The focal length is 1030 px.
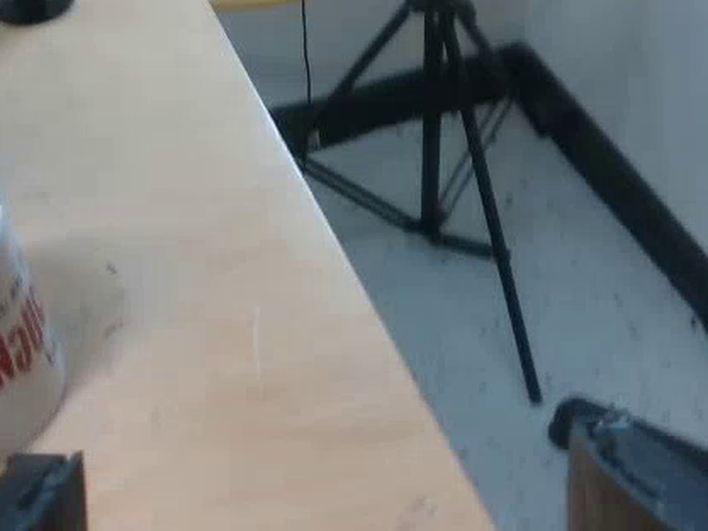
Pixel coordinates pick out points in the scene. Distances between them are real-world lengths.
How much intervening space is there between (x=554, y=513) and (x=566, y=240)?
45.3 cm

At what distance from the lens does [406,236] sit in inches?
60.45

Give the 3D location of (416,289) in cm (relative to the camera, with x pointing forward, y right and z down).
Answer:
(146.5, 8.8, 3.4)

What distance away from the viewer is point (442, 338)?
140.4cm

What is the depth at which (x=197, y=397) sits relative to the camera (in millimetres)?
422

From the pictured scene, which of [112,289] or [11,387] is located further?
[112,289]

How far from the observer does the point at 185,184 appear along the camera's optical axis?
51.5 centimetres

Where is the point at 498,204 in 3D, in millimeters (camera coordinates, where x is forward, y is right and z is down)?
(1583, 218, -92)

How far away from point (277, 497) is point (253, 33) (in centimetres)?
118.6

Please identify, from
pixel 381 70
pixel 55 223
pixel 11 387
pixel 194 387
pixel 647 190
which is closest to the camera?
pixel 11 387

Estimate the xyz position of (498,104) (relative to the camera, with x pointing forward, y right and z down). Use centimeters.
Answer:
(169.1, 23.2, -26.0)

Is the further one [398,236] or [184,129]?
[398,236]

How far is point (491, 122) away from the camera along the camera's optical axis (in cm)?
167.6

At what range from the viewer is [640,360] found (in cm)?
137.0

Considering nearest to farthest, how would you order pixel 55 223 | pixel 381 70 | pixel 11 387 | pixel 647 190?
pixel 11 387 < pixel 55 223 < pixel 647 190 < pixel 381 70

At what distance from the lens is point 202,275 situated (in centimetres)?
47.0

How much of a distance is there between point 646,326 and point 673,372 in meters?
0.08

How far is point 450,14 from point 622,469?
45.91 inches

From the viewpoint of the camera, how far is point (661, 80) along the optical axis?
1.33 meters

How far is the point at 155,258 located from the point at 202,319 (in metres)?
0.05

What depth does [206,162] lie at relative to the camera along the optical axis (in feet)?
1.73

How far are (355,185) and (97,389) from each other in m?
1.09

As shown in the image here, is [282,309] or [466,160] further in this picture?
[466,160]
